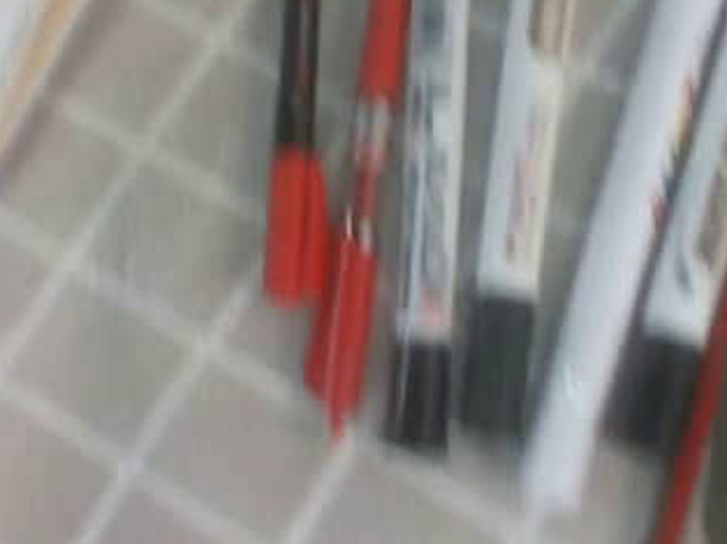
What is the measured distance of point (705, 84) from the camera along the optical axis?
0.365 meters

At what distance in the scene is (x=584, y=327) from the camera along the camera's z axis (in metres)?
0.356

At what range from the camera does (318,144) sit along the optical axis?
0.384m

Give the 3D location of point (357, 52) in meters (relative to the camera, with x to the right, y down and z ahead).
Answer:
(-0.001, -0.062, 0.388)

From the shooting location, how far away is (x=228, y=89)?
0.392m

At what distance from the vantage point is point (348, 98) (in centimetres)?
38.6

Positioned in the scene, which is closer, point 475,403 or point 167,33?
point 475,403

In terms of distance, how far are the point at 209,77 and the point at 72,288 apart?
71 millimetres

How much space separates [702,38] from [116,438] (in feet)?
0.611

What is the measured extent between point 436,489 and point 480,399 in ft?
0.083

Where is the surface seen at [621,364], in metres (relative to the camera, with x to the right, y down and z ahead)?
(0.064, 0.023, 0.355)

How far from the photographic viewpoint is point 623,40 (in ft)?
1.233

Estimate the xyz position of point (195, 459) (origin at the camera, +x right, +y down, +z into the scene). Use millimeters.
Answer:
(-44, 49, 369)

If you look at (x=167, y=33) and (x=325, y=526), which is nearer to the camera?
(x=325, y=526)

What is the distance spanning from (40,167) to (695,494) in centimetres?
19.7

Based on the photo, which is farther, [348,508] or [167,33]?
[167,33]

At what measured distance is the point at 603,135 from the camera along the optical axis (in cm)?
37.1

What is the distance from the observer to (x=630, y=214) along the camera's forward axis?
1.181 ft

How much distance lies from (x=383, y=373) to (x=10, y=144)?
128 mm

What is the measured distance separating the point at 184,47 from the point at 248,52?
0.019 m

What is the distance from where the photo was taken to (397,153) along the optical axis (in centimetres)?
37.6
